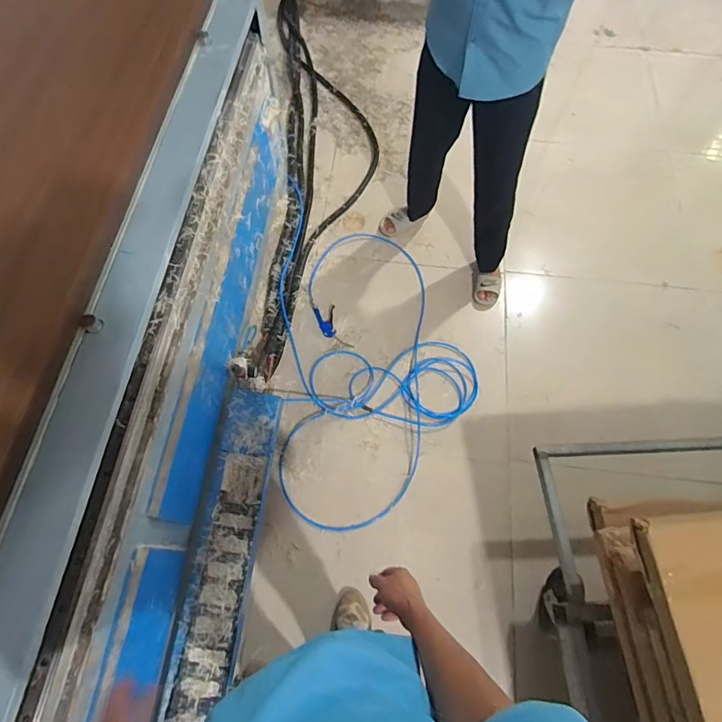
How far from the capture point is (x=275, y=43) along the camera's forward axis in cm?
240.6

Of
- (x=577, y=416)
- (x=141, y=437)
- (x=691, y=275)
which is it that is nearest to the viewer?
(x=141, y=437)

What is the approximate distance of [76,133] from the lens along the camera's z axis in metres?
1.048

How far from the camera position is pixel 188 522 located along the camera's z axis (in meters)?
1.240

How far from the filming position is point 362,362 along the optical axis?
66.93 inches

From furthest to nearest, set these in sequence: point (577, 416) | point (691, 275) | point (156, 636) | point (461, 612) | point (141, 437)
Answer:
point (691, 275), point (577, 416), point (461, 612), point (156, 636), point (141, 437)

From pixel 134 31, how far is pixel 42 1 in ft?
0.875

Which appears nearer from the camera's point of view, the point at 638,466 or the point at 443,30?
the point at 443,30

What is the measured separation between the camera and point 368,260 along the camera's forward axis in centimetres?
188.4

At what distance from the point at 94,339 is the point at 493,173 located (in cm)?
126.7

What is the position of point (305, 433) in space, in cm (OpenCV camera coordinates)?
(-19.5, 25.5, 158.1)

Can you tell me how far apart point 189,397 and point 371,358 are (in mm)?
726

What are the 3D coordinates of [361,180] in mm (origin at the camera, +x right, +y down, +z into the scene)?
(2, -828, 2057)

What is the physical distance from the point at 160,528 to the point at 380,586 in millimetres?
614

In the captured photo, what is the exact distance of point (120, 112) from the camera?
1.046 m

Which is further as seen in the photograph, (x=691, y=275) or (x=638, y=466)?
(x=691, y=275)

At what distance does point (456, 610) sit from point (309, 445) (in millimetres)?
683

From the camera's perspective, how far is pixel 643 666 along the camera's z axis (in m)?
0.924

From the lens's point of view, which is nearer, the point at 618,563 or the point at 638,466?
the point at 618,563

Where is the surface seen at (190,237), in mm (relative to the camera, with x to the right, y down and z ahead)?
(-434, -314, 1140)

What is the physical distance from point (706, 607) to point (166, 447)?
1147mm

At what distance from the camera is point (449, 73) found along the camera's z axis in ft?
4.130

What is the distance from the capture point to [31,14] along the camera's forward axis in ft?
3.725
